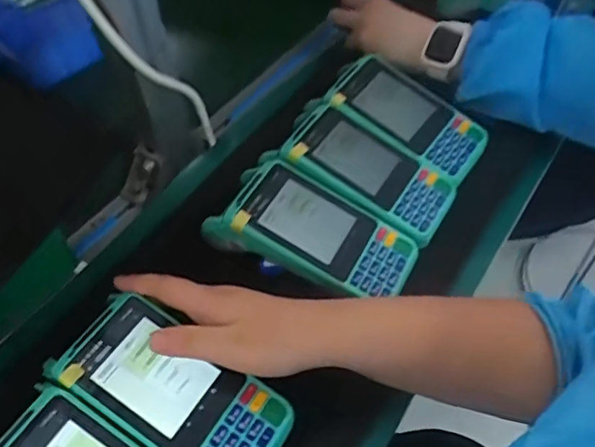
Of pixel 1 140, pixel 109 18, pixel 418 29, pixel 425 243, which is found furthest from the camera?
pixel 1 140

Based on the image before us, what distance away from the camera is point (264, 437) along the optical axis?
0.348 meters

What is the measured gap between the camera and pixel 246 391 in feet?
1.188

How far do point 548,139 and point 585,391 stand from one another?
33.7 cm

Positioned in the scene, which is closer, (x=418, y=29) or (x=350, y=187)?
(x=350, y=187)

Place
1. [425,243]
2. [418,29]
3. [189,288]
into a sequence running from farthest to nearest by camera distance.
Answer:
[418,29] > [425,243] > [189,288]

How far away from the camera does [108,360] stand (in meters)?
0.357

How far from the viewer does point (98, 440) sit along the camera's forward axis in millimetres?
330

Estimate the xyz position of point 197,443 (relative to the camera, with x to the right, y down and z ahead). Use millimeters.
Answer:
(-63, 139, 342)

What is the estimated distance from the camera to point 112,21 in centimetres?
40.8

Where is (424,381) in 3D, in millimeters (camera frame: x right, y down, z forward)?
(89, 111, 380)

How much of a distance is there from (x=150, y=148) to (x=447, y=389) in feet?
1.132

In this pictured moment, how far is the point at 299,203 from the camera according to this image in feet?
1.489

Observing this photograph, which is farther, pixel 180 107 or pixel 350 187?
pixel 180 107

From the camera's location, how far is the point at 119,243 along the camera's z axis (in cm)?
51.7

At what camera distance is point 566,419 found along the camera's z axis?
0.814ft

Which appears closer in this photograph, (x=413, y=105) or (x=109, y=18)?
(x=109, y=18)

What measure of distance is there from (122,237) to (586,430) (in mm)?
415

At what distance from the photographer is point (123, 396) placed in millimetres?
347

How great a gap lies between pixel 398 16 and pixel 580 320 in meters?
0.406

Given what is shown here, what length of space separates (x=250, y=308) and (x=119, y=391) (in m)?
0.099

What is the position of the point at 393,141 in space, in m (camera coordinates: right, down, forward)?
(0.091, -0.077, 0.511)

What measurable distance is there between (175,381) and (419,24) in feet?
1.521
